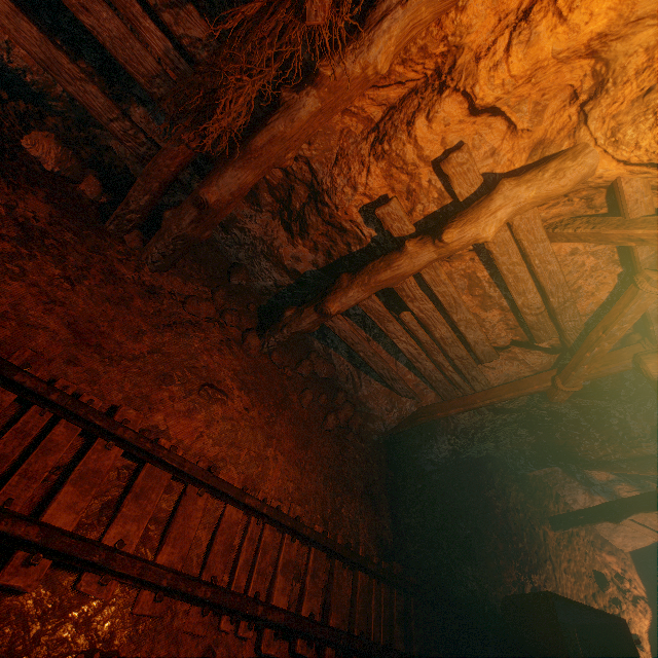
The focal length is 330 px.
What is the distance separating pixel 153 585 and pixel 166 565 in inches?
5.0

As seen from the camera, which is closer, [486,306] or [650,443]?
[486,306]

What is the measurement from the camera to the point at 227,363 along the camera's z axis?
371cm

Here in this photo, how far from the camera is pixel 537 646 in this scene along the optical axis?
13.1 ft

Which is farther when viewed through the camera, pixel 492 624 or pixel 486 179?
pixel 492 624

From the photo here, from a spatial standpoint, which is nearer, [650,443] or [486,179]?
[486,179]

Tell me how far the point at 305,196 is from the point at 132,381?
2.54 m

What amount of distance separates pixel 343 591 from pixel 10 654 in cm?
284

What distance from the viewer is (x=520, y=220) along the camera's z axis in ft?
10.2

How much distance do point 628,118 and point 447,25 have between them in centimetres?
137

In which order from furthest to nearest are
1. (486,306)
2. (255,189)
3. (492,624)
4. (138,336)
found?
(492,624) → (486,306) → (255,189) → (138,336)

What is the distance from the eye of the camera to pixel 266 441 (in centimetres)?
362

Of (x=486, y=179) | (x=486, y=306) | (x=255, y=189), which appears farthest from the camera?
(x=486, y=306)

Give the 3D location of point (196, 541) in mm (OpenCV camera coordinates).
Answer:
(-1106, 1777, 2754)

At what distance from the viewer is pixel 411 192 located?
10.6 ft

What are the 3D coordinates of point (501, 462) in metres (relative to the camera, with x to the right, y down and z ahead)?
(4.00, 3.09, 7.64)

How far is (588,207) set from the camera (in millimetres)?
3104

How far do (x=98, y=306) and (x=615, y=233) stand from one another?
4478mm

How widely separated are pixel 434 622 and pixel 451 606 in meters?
0.41

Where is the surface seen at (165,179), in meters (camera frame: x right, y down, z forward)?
(-1.47, -1.34, 2.95)

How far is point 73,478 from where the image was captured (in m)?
2.22

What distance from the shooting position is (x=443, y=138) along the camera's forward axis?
2.76m

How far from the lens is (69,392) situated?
2.40 metres
